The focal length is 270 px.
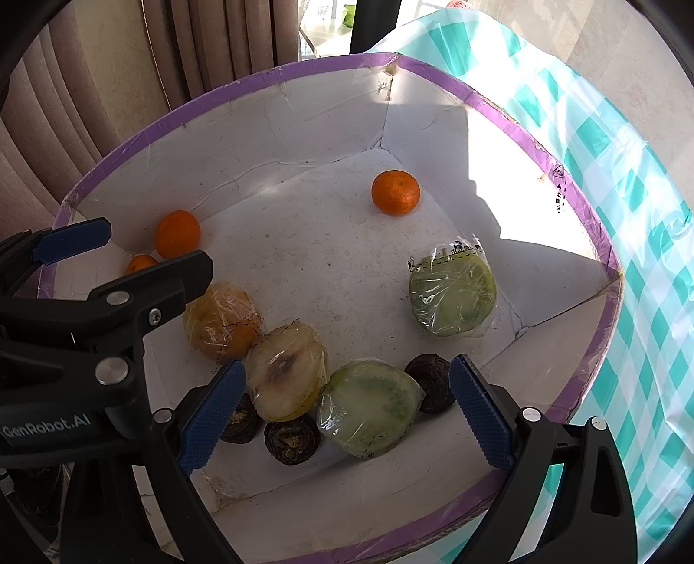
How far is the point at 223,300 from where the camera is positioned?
169 millimetres

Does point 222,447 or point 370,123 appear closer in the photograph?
point 222,447

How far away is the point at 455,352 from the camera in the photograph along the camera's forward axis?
193mm

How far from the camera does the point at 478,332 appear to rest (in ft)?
0.545

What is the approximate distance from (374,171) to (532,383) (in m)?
0.234

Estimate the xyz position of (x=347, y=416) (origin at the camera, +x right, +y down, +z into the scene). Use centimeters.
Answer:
(-0.1, 7.5, 14.3)

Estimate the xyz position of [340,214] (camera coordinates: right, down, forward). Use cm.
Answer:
(-0.8, -6.6, 23.4)

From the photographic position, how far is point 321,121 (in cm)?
20.7

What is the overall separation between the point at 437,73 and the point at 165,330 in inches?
12.23

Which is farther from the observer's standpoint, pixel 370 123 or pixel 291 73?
pixel 370 123

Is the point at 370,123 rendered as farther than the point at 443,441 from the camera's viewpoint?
Yes

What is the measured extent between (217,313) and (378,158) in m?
0.219

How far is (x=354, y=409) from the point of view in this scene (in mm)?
144

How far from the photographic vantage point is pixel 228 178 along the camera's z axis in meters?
0.210

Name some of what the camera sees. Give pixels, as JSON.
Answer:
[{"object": "checked teal tablecloth", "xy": [629, 182]}]

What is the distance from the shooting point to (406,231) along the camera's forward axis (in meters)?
0.230

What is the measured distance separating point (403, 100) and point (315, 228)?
0.485 feet

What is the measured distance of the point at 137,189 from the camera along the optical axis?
0.155 meters
